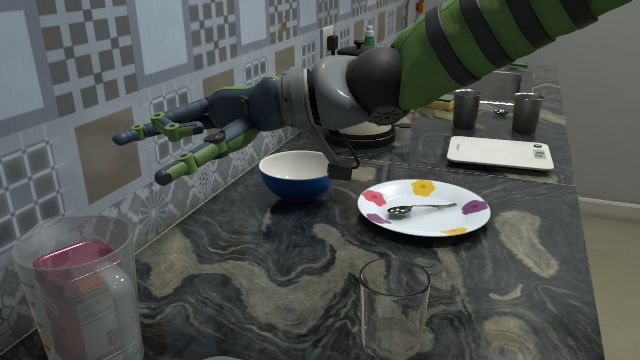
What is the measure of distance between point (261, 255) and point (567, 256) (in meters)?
0.47

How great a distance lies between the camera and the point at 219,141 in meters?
0.52

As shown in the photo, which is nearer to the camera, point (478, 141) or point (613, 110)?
point (478, 141)

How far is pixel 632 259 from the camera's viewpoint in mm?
2428

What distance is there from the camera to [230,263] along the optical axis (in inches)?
31.44

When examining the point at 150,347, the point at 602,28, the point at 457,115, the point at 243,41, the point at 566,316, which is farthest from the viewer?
the point at 602,28

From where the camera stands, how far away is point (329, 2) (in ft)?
4.84

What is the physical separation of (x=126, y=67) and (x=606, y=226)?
104.65 inches

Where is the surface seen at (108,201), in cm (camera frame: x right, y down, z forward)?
(-30.0, 3.0, 75.4)

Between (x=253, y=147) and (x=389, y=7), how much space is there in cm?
121.3

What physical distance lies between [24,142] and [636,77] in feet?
8.82

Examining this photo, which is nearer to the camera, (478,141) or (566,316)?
(566,316)

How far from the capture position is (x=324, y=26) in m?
1.46

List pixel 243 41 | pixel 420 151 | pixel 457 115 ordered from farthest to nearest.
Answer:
1. pixel 457 115
2. pixel 420 151
3. pixel 243 41

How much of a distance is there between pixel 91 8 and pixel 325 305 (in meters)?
0.49

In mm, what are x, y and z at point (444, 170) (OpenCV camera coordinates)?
(266, -20, 1138)

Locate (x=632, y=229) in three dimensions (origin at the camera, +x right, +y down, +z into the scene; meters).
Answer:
(1.581, 0.250, 2.692)

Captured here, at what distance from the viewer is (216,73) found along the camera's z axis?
977mm

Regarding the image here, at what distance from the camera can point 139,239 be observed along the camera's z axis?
830mm

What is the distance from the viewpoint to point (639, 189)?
8.855 feet

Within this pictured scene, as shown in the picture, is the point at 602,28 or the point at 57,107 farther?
the point at 602,28

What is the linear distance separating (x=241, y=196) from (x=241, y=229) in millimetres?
134

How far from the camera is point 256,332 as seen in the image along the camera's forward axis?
65.3 cm
